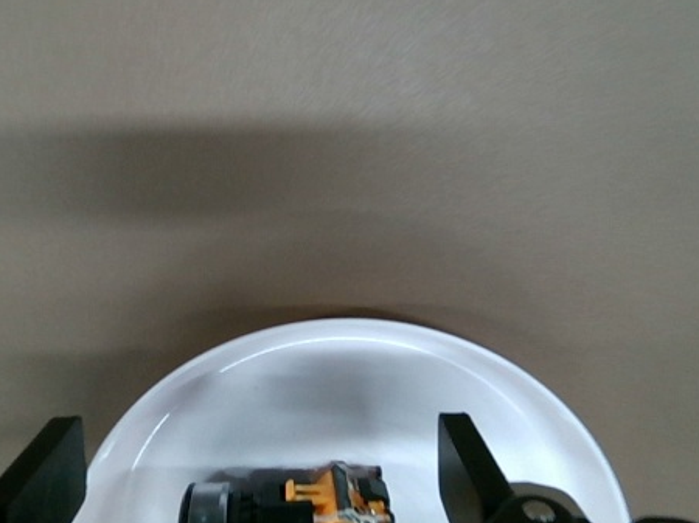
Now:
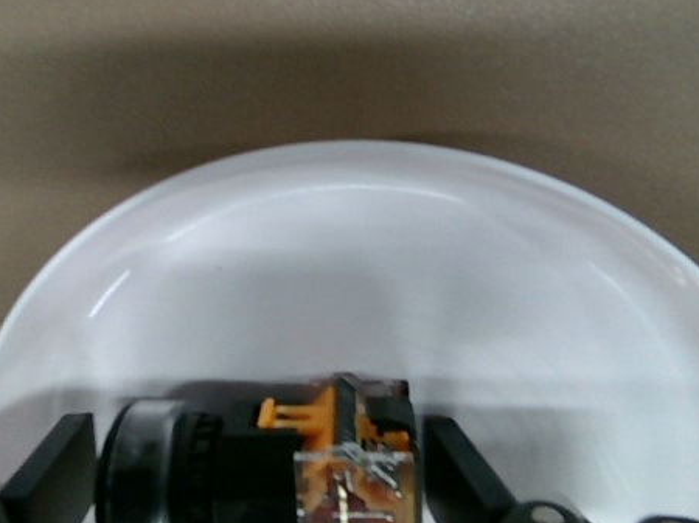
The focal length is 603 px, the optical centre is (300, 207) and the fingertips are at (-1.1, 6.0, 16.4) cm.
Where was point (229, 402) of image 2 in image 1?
[262, 483]
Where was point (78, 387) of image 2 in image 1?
[147, 472]
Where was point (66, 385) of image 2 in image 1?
[136, 470]
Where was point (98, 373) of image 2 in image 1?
[161, 461]
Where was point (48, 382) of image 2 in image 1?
[124, 470]
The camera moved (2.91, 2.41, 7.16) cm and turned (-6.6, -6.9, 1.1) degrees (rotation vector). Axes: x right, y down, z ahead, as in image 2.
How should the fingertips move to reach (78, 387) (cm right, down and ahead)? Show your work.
Same point in image 1: (147, 472)
Lens distortion: small
Without the rotation = (147, 472) rotated by (6.6, 6.9, -1.1) degrees = (231, 390)
Parallax in x = 231 - 78 = 153 px
Pixels from centre = 231 - 300 = -69 px
Depth = (focal length × move right - pixels from centre × move ahead) / parallax = (603 × 2.91 - (-69) × 7.16) / 153 = (1754.73 - (-494.04)) / 153 = 2248.77 / 153 = 14.7 cm
Right of the camera = (x - centre x) × depth / focal length = (78 - 300) × 14.7 / 603 = -5.4 cm
Down from the camera = (y - centre y) × depth / focal length = (387 - 207) × 14.7 / 603 = 4.4 cm
Offset = (right, down, depth) - fingertips = (-5.4, 4.4, 14.7) - (-1.1, 6.0, 16.4) = (-4.3, -1.6, -1.7) cm
If I closed now, would that point be between the fingertips? no
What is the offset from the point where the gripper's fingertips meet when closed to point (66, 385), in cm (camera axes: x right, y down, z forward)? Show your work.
Same point in image 1: (136, 470)
Lens distortion: small
Without the rotation = (136, 470) rotated by (6.6, 6.9, -1.1) degrees = (221, 388)
Parallax in x = 221 - 66 = 155 px
Pixels from centre = 221 - 300 = -79 px
Depth = (focal length × move right - pixels from centre × move ahead) / parallax = (603 × 2.91 - (-79) × 7.16) / 155 = (1754.73 - (-565.64)) / 155 = 2320.37 / 155 = 15.0 cm
Right of the camera = (x - centre x) × depth / focal length = (66 - 300) × 15.0 / 603 = -5.8 cm
Down from the camera = (y - centre y) × depth / focal length = (385 - 207) × 15.0 / 603 = 4.4 cm
Offset = (right, down, depth) - fingertips = (-5.8, 4.4, 15.0) - (-1.1, 6.0, 16.4) = (-4.7, -1.6, -1.4) cm
If I closed now, would that point be between the fingertips? maybe
